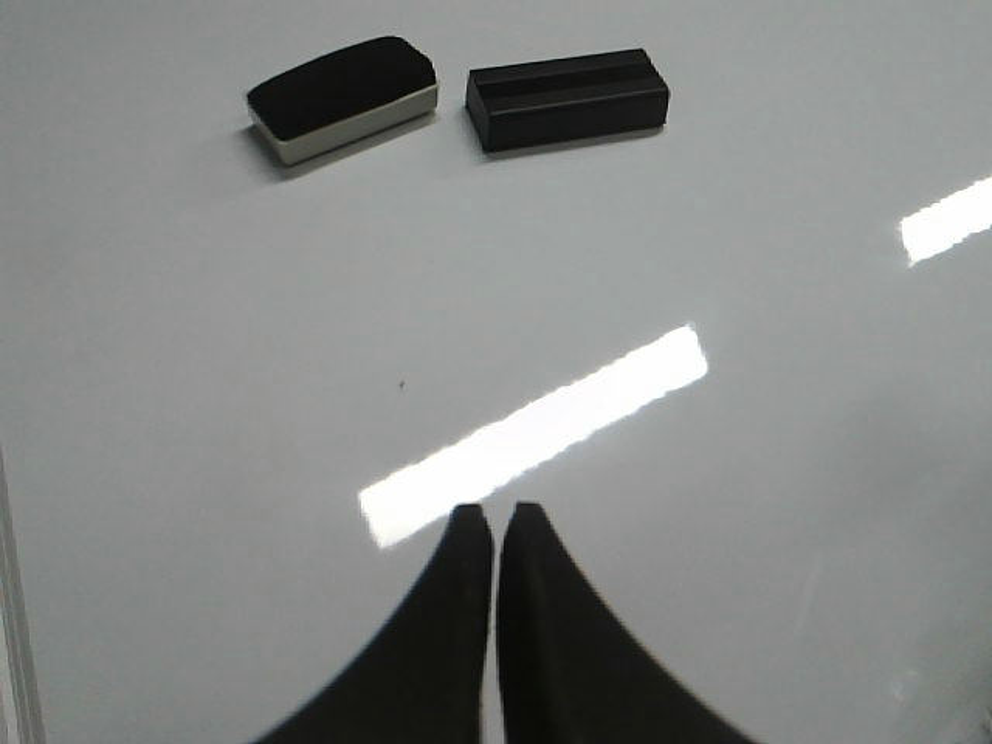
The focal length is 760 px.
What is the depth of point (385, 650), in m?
0.074
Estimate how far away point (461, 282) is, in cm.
42.8
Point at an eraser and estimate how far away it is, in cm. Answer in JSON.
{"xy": [343, 98], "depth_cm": 47.4}
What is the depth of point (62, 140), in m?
0.484
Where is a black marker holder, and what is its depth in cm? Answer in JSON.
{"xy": [568, 98], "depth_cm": 48.1}
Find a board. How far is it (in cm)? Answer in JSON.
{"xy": [698, 185], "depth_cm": 47.8}
